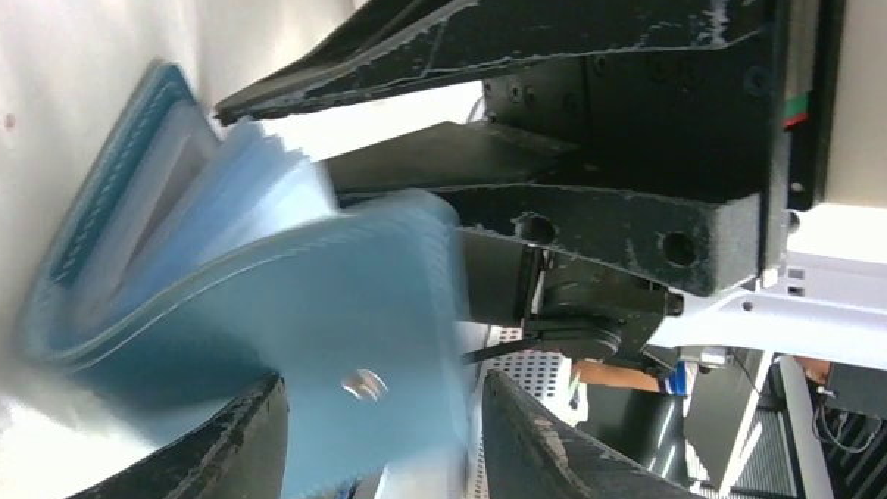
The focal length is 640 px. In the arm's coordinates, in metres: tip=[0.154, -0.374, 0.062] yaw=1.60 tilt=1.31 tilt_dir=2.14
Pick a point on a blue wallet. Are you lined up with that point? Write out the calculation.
Blue wallet: pixel (327, 308)
Spot straight below the gripper: (382, 383)
Offset right in the picture ≈ -0.013 m
Offset up in the picture ≈ 0.022 m
Picture right, in the arm's axes = (cos(yaw), sin(yaw)) = (cos(1.60), sin(1.60)) = (-0.029, 1.000)
Picture up, in the arm's axes = (-sin(yaw), cos(yaw)) = (-1.000, -0.029)
Move = offset right × picture right + offset up × picture up = -0.013 × (-0.029, 1.000) + 0.022 × (-1.000, -0.029) = (-0.022, -0.014) m
Goal = tip + move = (0.154, -0.374) + (-0.022, -0.014) = (0.132, -0.388) m
Length of the move = √((-0.022)² + (-0.014)²) = 0.026 m
Lined up (within 0.02 m)? 0.026 ≥ 0.02, so no
